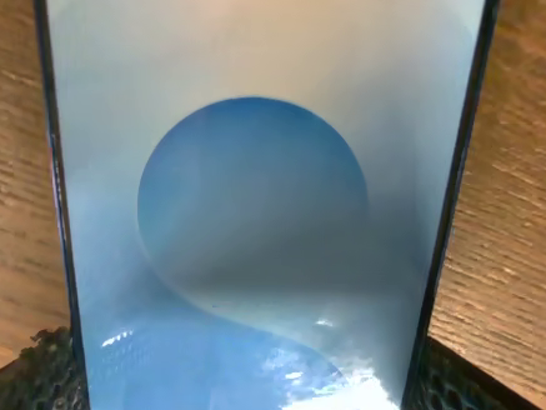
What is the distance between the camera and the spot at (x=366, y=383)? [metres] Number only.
0.087
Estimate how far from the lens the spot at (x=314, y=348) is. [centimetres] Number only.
8.4
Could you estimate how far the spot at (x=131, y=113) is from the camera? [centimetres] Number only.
6.8
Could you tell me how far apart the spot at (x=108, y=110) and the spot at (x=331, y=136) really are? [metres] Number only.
0.039
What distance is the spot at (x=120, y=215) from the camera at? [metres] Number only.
0.073
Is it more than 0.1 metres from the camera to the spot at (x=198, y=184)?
no
